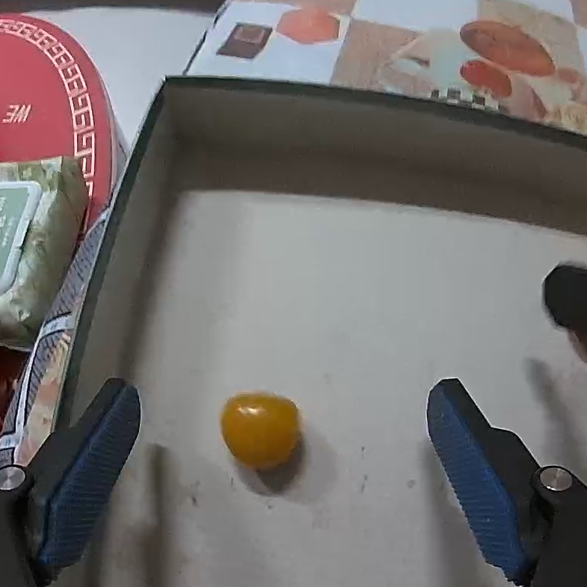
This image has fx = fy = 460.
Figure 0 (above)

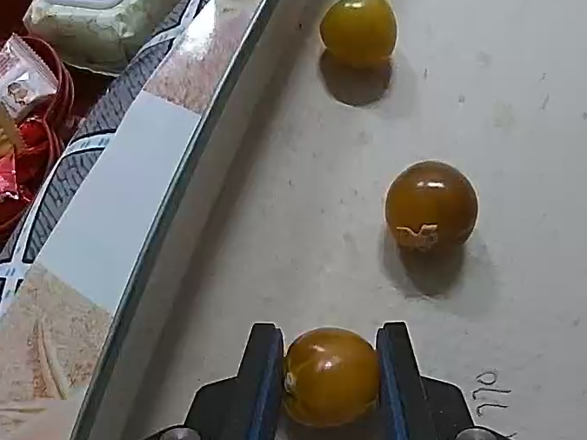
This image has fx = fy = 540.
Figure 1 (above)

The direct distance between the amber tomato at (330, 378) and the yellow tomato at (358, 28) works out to four inches.
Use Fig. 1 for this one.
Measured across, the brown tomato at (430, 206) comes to one inch.
